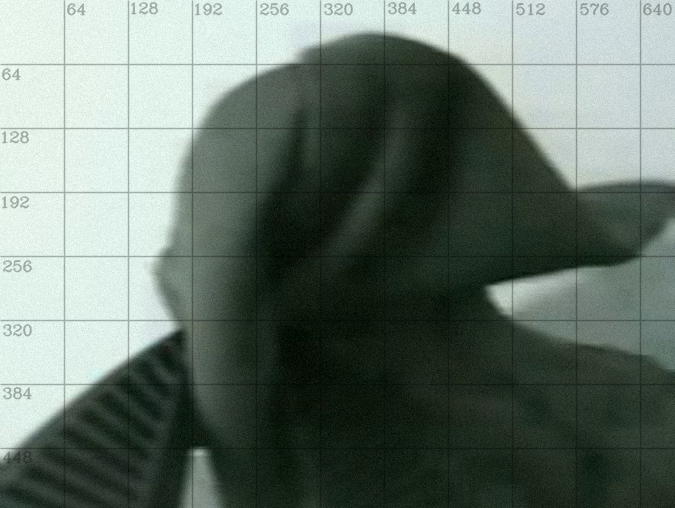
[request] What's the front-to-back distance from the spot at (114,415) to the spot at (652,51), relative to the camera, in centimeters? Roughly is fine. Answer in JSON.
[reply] {"estimate_cm": 40}
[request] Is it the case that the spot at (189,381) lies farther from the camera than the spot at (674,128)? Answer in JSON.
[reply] {"estimate": false}
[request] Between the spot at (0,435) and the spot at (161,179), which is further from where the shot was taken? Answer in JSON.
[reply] {"estimate": "spot at (0,435)"}
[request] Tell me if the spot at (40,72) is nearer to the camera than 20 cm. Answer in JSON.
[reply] {"estimate": false}
